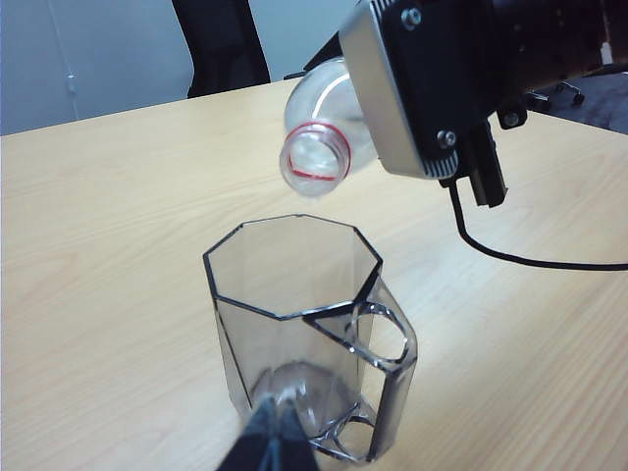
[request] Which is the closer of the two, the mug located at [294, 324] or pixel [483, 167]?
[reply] mug located at [294, 324]
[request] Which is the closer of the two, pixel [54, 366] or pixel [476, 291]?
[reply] pixel [54, 366]
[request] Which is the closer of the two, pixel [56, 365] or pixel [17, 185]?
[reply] pixel [56, 365]
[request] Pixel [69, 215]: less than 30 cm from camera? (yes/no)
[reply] no
